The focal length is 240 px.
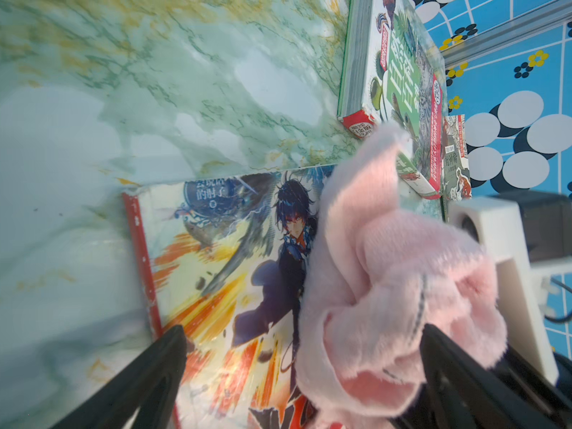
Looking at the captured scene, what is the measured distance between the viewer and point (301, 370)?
0.132 m

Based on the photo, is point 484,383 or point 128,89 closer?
point 484,383

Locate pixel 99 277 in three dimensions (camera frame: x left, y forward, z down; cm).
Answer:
(7.3, 9.9, 2.3)

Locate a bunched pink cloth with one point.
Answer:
[389, 283]

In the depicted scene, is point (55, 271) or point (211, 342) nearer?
point (55, 271)

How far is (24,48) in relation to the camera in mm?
86

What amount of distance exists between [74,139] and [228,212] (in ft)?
0.213

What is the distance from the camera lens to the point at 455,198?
506mm

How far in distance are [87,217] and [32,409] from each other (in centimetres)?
6.0

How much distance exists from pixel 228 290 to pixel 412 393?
9.7 centimetres

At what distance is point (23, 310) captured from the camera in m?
0.086

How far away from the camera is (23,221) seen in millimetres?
86

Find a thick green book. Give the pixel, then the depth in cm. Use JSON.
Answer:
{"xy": [404, 84], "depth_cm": 27.0}

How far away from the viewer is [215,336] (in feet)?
0.386

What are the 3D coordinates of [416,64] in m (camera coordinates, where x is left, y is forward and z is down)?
(-0.175, 0.302, -0.188)

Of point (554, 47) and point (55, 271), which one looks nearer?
point (55, 271)

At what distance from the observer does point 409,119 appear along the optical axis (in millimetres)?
277

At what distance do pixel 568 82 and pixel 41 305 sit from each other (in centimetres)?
81.6

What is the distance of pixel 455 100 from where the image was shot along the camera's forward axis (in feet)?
1.970
